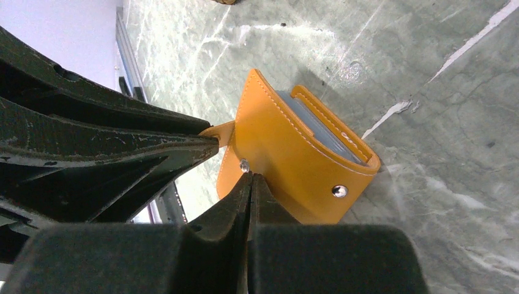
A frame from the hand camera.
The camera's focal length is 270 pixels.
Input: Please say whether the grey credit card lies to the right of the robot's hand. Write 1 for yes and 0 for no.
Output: 1
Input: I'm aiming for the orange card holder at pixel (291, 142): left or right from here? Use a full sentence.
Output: The orange card holder lies to the gripper's right.
